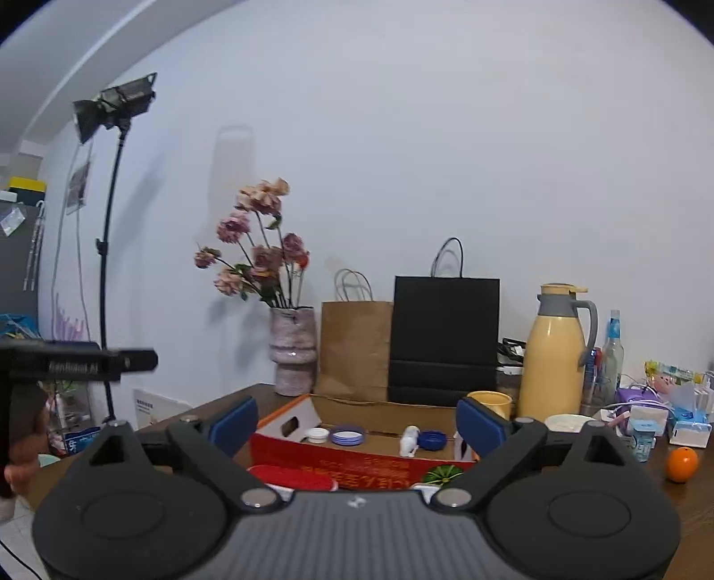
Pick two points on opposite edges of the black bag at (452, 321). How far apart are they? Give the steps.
True size ≈ 24.9 cm
Edge pixels: (392, 318), (498, 324)
Size in pixels = √((498 − 392)² + (324 − 318)²) = 106 px
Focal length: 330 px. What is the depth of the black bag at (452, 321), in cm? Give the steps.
Depth = focal length × true size ÷ size in pixels = 330 × 24.9 ÷ 106 = 77.5 cm
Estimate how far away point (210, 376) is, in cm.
110.3
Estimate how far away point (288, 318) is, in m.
0.849
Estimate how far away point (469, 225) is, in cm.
81.1
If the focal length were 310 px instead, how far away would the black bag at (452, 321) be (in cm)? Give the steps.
Depth = focal length × true size ÷ size in pixels = 310 × 24.9 ÷ 106 = 72.8 cm
